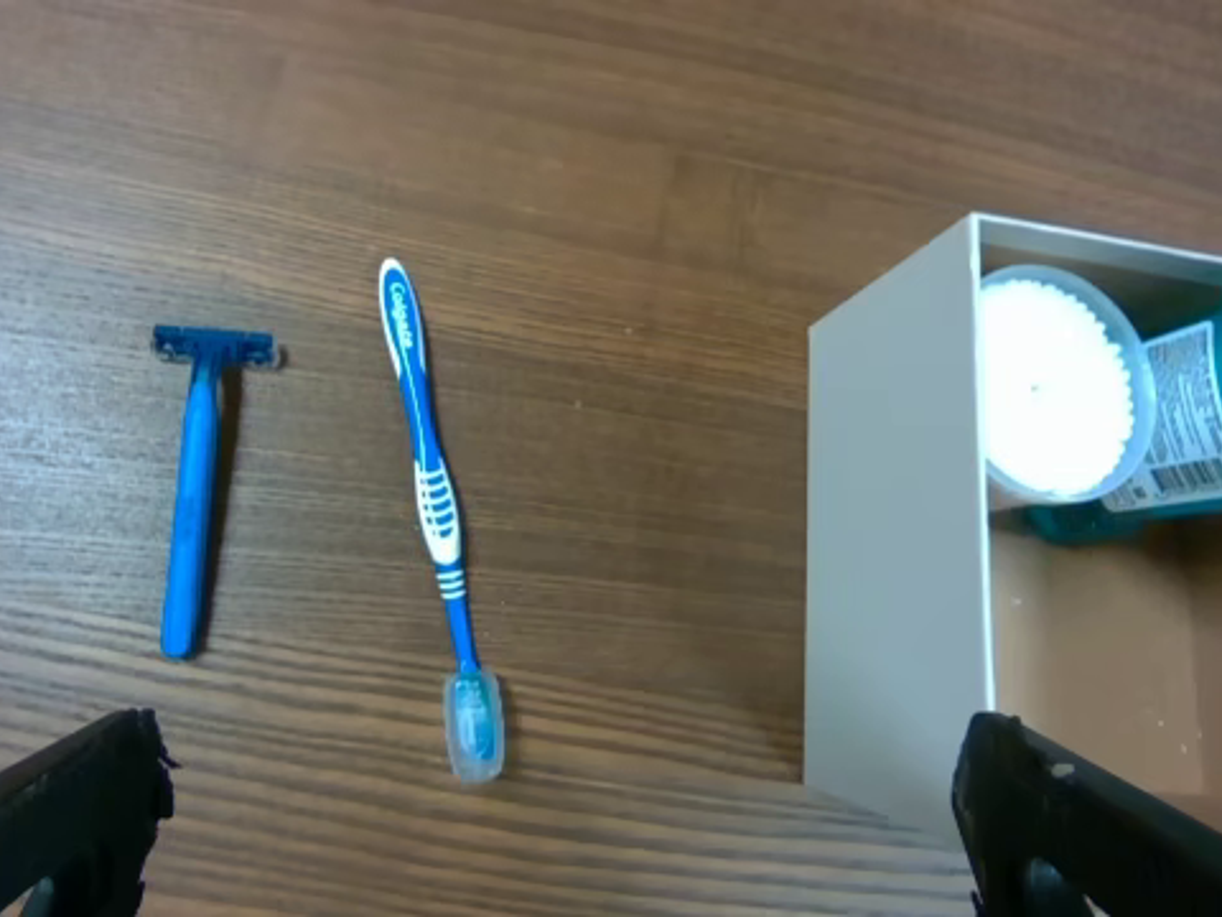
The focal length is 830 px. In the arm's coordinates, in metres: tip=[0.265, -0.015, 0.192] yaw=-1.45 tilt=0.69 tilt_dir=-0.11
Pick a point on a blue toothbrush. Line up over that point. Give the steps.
Blue toothbrush: at (474, 729)
Spot straight below the gripper: (453, 676)
Gap right in the image ~ 0.007 m
Gap up in the image ~ -0.017 m
Image right, in the arm's axes = (cos(yaw), sin(yaw)) = (cos(-1.45), sin(-1.45)) = (0.121, -0.993)
Image up, in the arm's axes = (-sin(yaw), cos(yaw)) = (0.993, 0.121)
Move = gap right * image right + gap up * image up = 0.007 * (0.121, -0.993) + (-0.017) * (0.993, 0.121) = (-0.016, -0.009) m
Target = tip + move = (0.265, -0.015) + (-0.016, -0.009) = (0.249, -0.024) m
Distance to move = sqrt((-0.016)**2 + (-0.009)**2) = 0.018 m
Already lined up (within 0.02 m)? 0.018 < 0.02, so yes
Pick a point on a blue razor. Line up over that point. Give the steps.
Blue razor: at (215, 347)
Spot straight below the gripper: (453, 676)
Gap right in the image ~ -0.085 m
Gap up in the image ~ 0.109 m
Image right, in the arm's axes = (cos(yaw), sin(yaw)) = (cos(-1.45), sin(-1.45)) = (0.121, -0.993)
Image up, in the arm's axes = (-sin(yaw), cos(yaw)) = (0.993, 0.121)
Move = gap right * image right + gap up * image up = -0.085 * (0.121, -0.993) + 0.109 * (0.993, 0.121) = (0.098, 0.098) m
Target = tip + move = (0.265, -0.015) + (0.098, 0.098) = (0.363, 0.083) m
Distance to move = sqrt(0.098**2 + 0.098**2) = 0.139 m
Already lined up (within 0.02 m)? 0.139 >= 0.02, so no
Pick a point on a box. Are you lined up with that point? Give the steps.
Box: at (1177, 648)
Spot straight below the gripper: (453, 676)
Gap right in the image ~ 0.310 m
Gap up in the image ~ 0.010 m
Image right, in the arm's axes = (cos(yaw), sin(yaw)) = (cos(-1.45), sin(-1.45)) = (0.121, -0.993)
Image up, in the arm's axes = (-sin(yaw), cos(yaw)) = (0.993, 0.121)
Move = gap right * image right + gap up * image up = 0.310 * (0.121, -0.993) + 0.010 * (0.993, 0.121) = (0.047, -0.307) m
Target = tip + move = (0.265, -0.015) + (0.047, -0.307) = (0.312, -0.322) m
Distance to move = sqrt(0.047**2 + (-0.307)**2) = 0.311 m
Lined up (within 0.02 m)? 0.311 >= 0.02, so no
